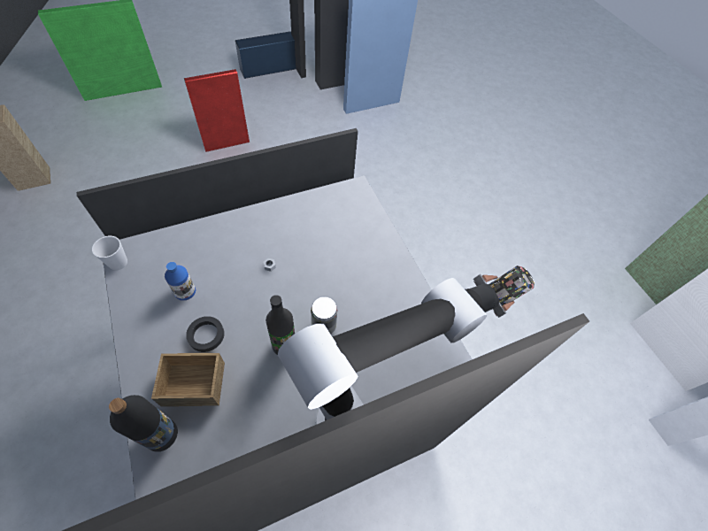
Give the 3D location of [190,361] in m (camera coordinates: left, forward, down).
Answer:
(0.485, 1.265, 0.285)

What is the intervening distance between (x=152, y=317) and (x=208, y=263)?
0.254m

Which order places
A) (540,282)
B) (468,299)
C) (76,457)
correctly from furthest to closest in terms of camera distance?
(540,282)
(76,457)
(468,299)

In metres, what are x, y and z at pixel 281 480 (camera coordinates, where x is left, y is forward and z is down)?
(0.158, 0.936, 0.473)

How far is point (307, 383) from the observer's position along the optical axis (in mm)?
684

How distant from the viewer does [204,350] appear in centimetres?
130.6

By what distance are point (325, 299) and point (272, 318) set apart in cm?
20.7

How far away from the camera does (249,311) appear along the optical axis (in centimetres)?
140.3

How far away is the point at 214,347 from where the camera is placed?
1320 millimetres

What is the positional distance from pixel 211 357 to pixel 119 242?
53.3 centimetres

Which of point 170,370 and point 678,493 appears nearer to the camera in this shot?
point 170,370

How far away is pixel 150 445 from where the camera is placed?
1089 mm

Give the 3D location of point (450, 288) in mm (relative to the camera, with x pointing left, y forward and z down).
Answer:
(-206, 915, 50)

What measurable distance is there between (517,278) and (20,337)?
241.4cm

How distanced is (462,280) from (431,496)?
118.5cm

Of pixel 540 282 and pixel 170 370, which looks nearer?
pixel 170 370

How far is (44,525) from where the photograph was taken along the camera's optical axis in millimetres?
1763

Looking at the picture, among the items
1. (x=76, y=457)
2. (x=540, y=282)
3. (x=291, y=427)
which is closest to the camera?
(x=291, y=427)

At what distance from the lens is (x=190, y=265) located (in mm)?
1484

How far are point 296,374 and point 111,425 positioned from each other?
556 mm

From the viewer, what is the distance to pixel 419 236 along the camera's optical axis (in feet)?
8.885

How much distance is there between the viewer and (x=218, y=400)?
1223mm
